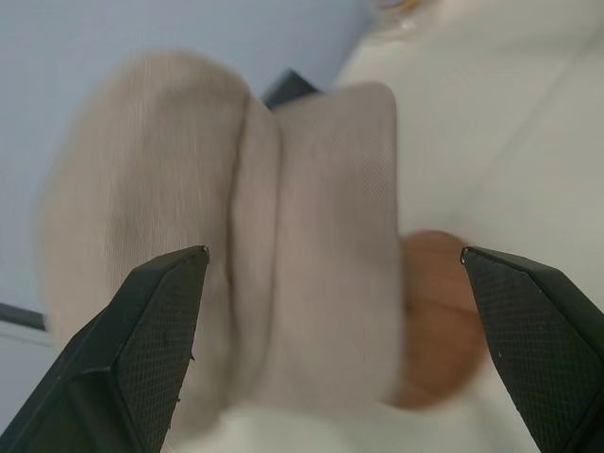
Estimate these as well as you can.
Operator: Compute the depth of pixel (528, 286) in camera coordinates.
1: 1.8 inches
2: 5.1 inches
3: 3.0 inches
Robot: 3
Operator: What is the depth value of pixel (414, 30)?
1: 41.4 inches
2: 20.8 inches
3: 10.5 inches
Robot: 2
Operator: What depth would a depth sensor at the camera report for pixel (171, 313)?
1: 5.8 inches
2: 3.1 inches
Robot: 2
